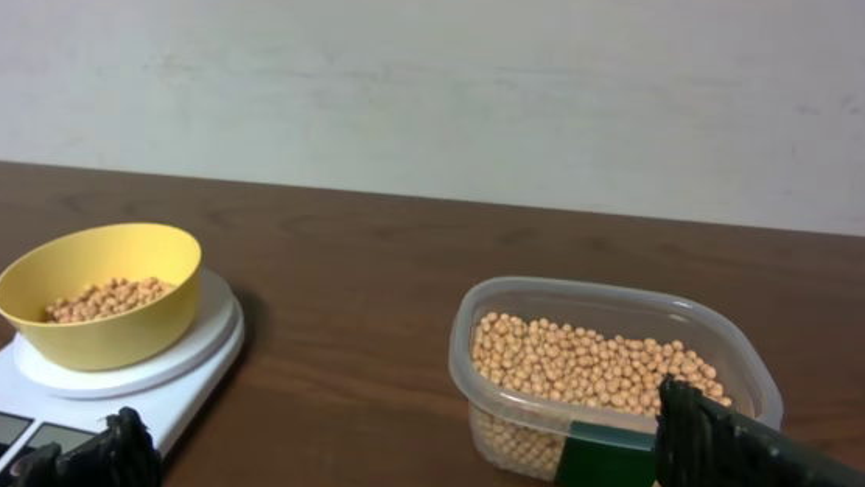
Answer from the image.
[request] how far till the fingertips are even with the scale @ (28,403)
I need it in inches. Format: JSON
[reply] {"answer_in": 6.5}
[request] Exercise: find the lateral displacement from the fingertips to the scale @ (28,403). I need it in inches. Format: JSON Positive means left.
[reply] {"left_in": 8.6}
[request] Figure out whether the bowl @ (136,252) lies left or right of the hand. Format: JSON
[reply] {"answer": "left"}
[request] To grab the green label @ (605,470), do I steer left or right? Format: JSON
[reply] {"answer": "right"}
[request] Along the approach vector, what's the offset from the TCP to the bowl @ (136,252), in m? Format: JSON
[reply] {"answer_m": 0.264}
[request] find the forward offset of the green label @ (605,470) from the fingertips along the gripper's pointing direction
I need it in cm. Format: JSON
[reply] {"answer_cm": 11.6}
